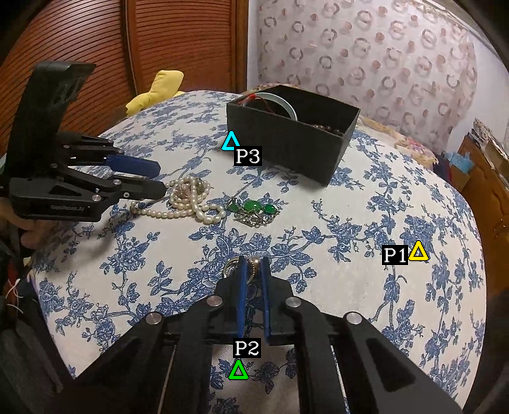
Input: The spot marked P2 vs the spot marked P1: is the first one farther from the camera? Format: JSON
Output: {"value": false}
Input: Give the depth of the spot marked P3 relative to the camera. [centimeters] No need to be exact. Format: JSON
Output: {"value_cm": 22}
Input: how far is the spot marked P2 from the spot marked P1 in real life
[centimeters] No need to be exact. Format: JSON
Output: {"value_cm": 19}
